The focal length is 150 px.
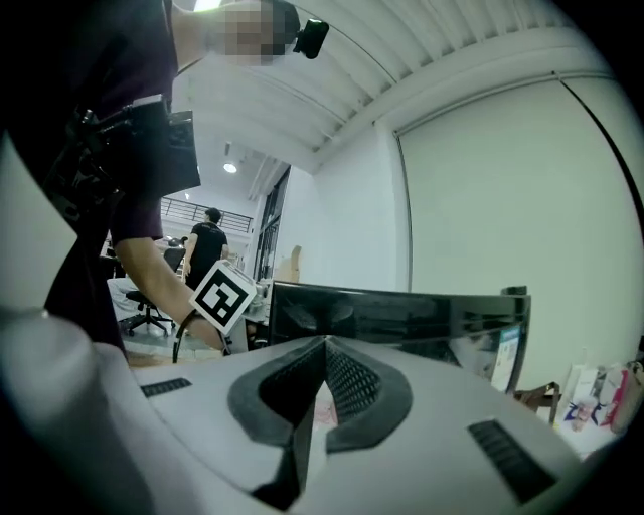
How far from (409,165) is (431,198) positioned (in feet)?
1.28

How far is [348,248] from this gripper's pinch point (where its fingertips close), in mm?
1204

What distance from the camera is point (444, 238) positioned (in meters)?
0.83

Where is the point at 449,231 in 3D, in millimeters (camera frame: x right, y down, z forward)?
(788, -167, 804)

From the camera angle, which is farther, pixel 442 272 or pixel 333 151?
pixel 333 151

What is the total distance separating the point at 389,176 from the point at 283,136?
4.768 feet

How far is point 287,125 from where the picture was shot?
143.0 centimetres

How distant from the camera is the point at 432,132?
2.934 ft

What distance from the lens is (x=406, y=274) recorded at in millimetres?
952

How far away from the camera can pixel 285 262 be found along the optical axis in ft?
7.01

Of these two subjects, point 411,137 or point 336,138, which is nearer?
point 411,137

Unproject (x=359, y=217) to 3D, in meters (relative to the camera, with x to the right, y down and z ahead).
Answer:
(0.289, -0.336, 1.226)

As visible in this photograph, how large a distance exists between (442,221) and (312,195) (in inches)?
62.08

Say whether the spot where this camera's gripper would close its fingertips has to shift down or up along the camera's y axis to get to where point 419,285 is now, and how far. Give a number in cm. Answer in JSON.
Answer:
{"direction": "down", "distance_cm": 12.7}

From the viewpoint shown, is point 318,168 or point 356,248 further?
point 318,168

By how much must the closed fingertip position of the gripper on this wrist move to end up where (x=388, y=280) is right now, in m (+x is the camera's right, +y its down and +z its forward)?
(0.404, 0.084, 0.795)

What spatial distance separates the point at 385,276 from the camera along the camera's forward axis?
0.93 metres

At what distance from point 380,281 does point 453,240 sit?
21.07 inches

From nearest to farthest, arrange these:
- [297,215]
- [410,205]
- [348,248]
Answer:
[410,205]
[348,248]
[297,215]

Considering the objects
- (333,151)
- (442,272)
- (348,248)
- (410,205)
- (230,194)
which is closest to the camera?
(442,272)

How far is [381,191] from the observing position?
105.9cm

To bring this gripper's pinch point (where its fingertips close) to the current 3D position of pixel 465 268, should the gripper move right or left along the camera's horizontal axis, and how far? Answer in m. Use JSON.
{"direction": "right", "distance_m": 0.829}

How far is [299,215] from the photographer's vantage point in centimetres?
216.8

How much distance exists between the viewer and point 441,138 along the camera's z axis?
83.9cm

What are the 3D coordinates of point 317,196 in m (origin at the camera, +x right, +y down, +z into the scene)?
(-0.096, -0.781, 1.852)

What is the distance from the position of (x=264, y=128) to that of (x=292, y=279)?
1.89m

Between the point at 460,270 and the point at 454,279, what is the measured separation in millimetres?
65
